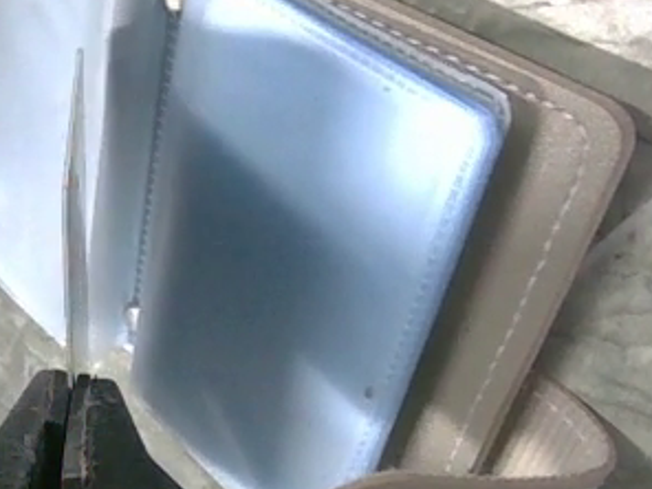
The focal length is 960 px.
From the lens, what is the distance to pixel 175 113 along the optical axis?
0.162 m

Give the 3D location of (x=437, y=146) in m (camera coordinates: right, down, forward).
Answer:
(0.013, -0.012, 0.126)

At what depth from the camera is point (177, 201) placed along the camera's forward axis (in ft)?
0.551

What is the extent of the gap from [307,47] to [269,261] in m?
0.035

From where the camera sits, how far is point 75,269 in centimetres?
19.2

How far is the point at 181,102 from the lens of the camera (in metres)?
0.160

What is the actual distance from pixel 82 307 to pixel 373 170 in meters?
0.087

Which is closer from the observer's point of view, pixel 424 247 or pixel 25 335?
pixel 424 247

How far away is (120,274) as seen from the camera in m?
0.190

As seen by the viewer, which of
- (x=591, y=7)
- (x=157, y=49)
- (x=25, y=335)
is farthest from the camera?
(x=25, y=335)

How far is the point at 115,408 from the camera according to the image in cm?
12.6

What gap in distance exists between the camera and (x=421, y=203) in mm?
131

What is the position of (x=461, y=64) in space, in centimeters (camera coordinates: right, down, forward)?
(1.6, -2.3, 12.8)

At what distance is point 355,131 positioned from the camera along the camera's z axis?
13.5 centimetres

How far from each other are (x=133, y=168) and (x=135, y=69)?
20 millimetres

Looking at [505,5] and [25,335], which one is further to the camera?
[25,335]

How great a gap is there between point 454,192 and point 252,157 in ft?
0.123

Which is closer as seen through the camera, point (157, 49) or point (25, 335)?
point (157, 49)

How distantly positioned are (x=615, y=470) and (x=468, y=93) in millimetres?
57

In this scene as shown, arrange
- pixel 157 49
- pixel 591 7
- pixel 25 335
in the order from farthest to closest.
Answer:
1. pixel 25 335
2. pixel 157 49
3. pixel 591 7

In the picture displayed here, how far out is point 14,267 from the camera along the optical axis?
211 mm

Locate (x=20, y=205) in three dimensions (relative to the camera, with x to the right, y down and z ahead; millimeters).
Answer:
(-66, -9, 199)
